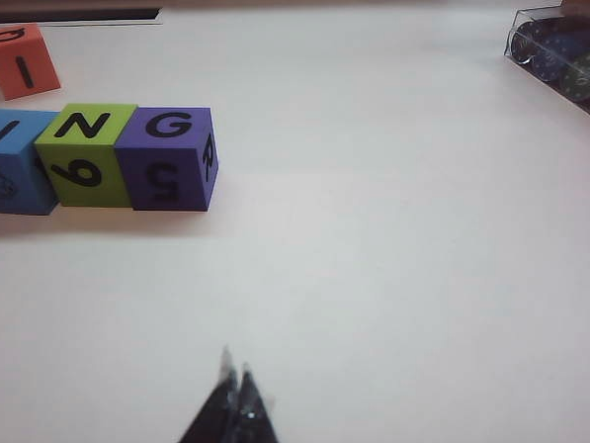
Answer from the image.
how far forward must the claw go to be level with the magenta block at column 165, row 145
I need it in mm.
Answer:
The magenta block at column 165, row 145 is 185 millimetres ahead.
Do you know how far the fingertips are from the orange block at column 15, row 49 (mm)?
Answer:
That's about 429 millimetres.
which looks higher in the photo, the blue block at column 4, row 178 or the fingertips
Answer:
The blue block at column 4, row 178 is higher in the photo.
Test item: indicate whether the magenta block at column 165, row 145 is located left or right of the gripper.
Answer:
Looks like left.
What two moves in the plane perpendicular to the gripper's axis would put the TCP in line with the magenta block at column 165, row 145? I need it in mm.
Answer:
Move 63 millimetres to the left and 30 millimetres down.
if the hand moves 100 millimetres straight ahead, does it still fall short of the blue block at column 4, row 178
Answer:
yes
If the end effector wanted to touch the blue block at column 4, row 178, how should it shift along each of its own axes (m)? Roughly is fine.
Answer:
The fingertips will meet the blue block at column 4, row 178 after a gripper-frame move of 0.17 metres to the left, 0.05 metres down and 0.18 metres forward.
